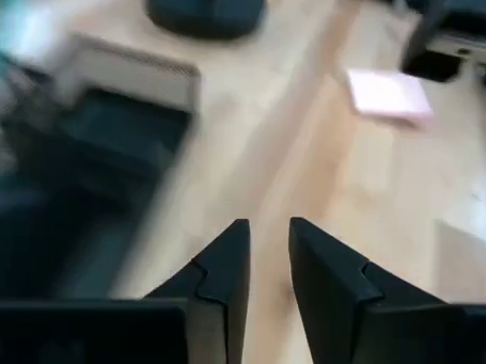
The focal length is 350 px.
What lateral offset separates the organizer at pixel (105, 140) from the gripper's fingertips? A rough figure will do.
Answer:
left: 12 centimeters
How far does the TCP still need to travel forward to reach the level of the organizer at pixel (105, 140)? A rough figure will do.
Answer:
17 centimeters
